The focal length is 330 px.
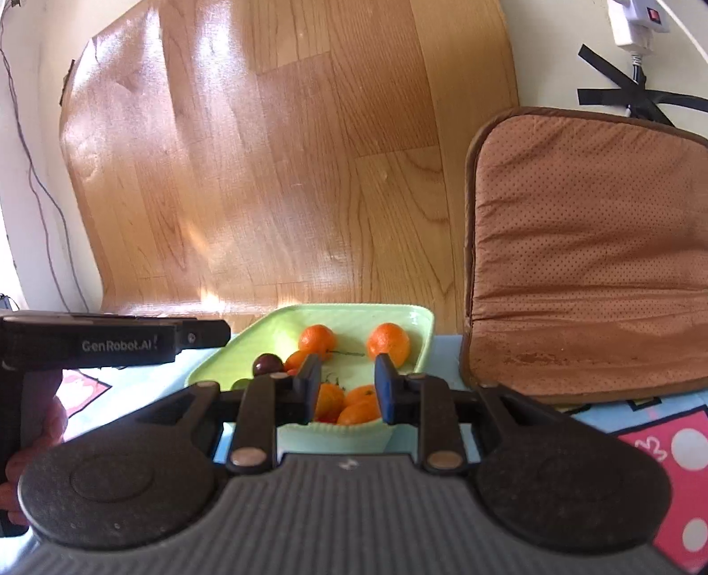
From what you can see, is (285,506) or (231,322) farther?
(231,322)

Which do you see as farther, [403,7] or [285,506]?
[403,7]

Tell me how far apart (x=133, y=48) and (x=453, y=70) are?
468 mm

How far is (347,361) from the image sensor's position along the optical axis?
1.055ft

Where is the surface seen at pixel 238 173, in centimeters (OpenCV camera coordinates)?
(-14.1, -14.0, 37.3)

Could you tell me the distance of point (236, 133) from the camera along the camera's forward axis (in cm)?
34.9

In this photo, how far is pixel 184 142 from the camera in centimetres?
37.7

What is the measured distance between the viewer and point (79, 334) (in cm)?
9.6

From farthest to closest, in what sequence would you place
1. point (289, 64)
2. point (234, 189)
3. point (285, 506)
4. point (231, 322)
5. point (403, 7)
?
point (231, 322) > point (234, 189) > point (289, 64) > point (403, 7) > point (285, 506)

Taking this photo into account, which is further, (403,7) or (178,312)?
(178,312)

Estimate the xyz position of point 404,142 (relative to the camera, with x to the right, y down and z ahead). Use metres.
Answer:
(0.051, -0.145, 0.311)

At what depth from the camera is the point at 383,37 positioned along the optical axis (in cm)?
25.7

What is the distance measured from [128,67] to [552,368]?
0.67 meters

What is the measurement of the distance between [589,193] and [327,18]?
32.5 centimetres

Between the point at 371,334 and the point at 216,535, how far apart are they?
271 mm

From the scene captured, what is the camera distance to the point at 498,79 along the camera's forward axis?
251mm

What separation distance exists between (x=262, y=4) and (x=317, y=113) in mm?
168

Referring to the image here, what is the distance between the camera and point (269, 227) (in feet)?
1.31

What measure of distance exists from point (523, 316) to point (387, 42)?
320 millimetres

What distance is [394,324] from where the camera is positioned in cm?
29.8

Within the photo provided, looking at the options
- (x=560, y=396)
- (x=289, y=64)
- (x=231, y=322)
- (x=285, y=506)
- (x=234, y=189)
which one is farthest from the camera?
(x=231, y=322)

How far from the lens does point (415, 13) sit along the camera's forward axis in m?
0.24

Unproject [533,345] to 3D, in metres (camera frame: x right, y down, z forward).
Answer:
(0.170, 0.055, 0.280)
